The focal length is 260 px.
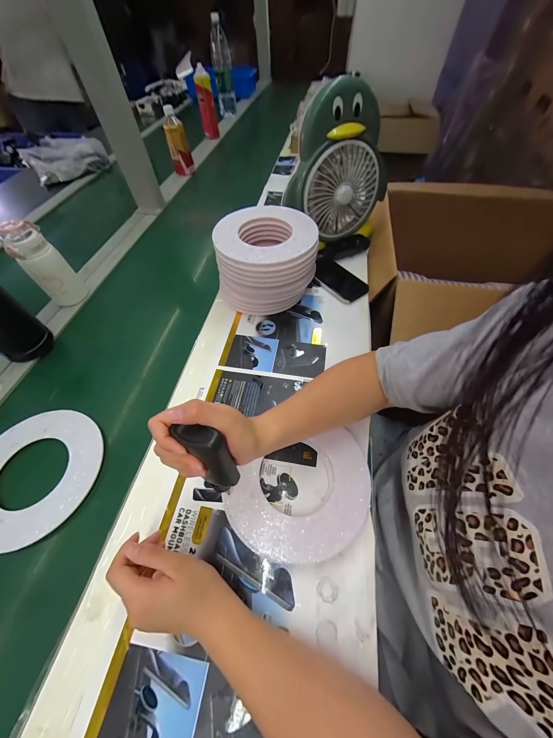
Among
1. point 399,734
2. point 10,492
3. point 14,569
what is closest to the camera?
point 399,734

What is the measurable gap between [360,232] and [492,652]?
744mm

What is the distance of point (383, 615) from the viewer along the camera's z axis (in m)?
0.370

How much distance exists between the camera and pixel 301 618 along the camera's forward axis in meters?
0.288

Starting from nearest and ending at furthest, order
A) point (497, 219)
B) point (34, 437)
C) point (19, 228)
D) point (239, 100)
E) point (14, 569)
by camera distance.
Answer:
point (14, 569), point (34, 437), point (19, 228), point (497, 219), point (239, 100)

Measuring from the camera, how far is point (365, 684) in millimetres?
249

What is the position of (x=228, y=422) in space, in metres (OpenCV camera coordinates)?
(-0.044, 0.049, 0.235)

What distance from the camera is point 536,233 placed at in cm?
83.3

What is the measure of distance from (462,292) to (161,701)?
717 millimetres

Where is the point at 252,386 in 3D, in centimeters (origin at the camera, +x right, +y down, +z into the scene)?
(-4.2, 3.2, 45.4)

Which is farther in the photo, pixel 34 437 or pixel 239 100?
pixel 239 100

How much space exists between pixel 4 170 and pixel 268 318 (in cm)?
152.7

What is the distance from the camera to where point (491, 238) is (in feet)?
2.794

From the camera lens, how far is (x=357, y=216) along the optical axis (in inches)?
25.35

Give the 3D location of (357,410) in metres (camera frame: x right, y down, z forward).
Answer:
(0.114, 0.058, 0.362)

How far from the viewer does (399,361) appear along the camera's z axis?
12.98 inches

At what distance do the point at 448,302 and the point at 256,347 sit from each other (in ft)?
1.285

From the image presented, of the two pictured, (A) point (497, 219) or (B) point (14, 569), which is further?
(A) point (497, 219)

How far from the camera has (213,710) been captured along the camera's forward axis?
255mm

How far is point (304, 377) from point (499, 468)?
0.285 metres

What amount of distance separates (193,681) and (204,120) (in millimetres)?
1792

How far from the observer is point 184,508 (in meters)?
0.353

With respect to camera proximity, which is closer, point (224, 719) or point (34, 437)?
point (224, 719)
